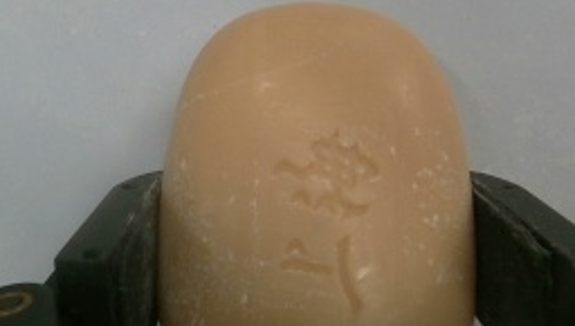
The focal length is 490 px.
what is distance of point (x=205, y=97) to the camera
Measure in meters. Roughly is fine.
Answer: Maybe 0.08 meters.
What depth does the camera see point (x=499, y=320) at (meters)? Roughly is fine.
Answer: It's 0.08 meters away.
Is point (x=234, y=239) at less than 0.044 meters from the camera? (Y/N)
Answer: N
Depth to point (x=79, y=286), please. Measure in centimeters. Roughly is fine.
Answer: Roughly 6 centimeters from the viewpoint.
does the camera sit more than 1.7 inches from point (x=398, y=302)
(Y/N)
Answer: Y
